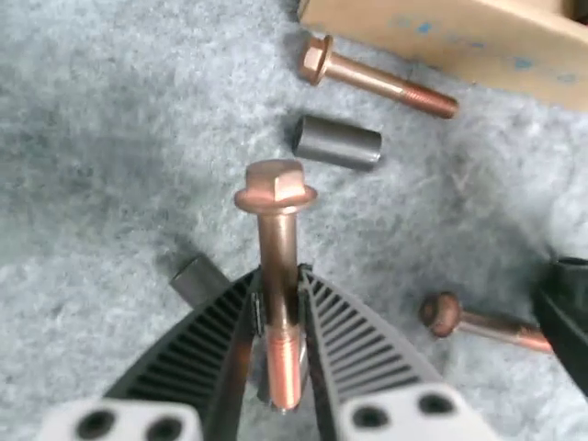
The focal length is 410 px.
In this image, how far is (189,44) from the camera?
17.6 cm

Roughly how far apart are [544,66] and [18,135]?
0.213 metres

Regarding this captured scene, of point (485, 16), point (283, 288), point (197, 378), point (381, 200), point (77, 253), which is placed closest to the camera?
point (197, 378)

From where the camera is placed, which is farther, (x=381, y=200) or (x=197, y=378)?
(x=381, y=200)

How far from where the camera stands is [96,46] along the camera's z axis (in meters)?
0.170

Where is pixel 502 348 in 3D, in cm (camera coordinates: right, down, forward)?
(9.7, 6.0, 19.5)

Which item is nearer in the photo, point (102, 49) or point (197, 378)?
point (197, 378)

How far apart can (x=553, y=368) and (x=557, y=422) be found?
26 mm

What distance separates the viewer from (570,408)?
7.85 inches

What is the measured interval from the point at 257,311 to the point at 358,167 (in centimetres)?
8.7

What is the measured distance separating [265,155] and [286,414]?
0.367ft

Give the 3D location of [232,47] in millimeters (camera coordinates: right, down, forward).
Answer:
(-27, -75, 179)

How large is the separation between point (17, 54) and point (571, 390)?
28.8cm

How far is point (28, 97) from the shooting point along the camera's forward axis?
0.542ft

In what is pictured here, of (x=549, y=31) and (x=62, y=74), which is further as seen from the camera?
(x=62, y=74)

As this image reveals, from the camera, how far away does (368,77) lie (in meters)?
0.180

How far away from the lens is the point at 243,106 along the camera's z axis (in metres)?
0.179

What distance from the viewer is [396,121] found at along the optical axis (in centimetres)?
19.0

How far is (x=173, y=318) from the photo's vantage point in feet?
0.563

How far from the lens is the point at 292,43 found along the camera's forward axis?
0.183 meters

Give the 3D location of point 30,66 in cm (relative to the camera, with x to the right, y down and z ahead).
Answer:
(-10.6, -6.2, 16.6)

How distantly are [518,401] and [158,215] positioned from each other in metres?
0.185

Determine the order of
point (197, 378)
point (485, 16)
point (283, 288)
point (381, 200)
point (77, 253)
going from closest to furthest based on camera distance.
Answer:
1. point (197, 378)
2. point (283, 288)
3. point (485, 16)
4. point (77, 253)
5. point (381, 200)
